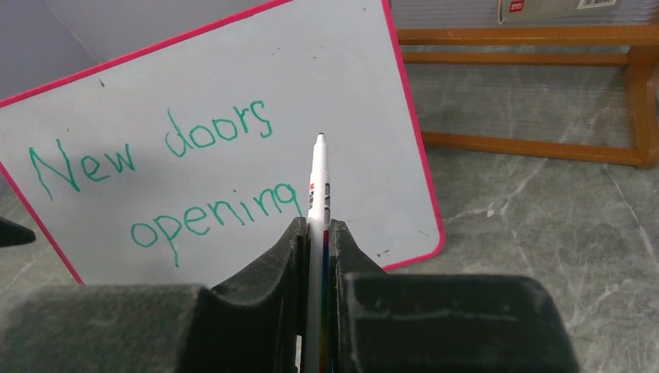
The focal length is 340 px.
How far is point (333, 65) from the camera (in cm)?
31.4
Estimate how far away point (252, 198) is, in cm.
35.8
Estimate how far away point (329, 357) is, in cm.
10.5
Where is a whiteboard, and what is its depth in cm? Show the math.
Position in the image: (156, 148)
Endpoints: (28, 208), (414, 114)
Span in pixels = sqrt((414 - 28)**2 + (208 - 114)**2) = 397 px
Actual span ~ 41.9 cm
Depth = focal length * actual span / span in pixels = 340 * 41.9 / 397 = 35.9 cm
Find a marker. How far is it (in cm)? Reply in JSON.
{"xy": [321, 307], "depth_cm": 11.4}
